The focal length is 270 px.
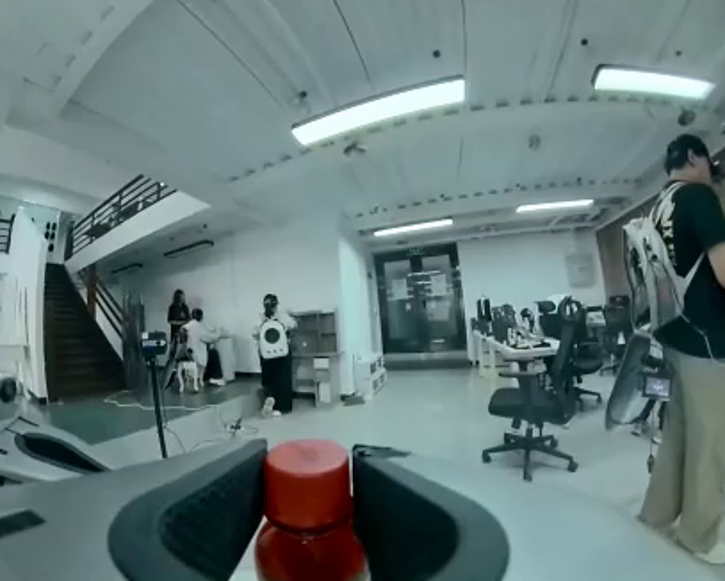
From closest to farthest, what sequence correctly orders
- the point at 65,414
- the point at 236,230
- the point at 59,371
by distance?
the point at 65,414, the point at 59,371, the point at 236,230

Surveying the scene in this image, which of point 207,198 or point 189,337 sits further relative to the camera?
point 189,337

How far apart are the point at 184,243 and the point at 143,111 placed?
344.1 centimetres

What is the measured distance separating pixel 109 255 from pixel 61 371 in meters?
2.62

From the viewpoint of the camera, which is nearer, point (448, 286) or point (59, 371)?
point (59, 371)

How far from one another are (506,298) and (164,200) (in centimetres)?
658.3

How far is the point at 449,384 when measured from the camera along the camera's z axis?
4.29 metres

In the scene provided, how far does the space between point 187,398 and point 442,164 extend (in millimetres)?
4385

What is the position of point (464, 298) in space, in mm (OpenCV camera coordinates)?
(2185, 156, 5784)

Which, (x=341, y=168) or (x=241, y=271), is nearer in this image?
(x=341, y=168)

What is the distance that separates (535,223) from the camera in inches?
202.46

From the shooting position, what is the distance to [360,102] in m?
1.63

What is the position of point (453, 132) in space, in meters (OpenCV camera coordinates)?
(0.996, -1.642, 2.651)

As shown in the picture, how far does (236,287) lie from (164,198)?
1.87 m

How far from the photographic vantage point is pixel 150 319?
467.7 cm

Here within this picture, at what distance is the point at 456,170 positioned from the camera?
3476mm

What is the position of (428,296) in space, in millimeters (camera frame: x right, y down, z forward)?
(1522, 135, 6267)

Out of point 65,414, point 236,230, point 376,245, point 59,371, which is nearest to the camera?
point 65,414

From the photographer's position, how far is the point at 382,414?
3.10 m

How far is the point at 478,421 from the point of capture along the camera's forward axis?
265.3cm

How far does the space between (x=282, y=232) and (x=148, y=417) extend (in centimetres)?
323.8

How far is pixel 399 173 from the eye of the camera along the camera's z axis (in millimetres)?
3454

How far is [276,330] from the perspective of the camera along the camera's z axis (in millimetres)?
3259
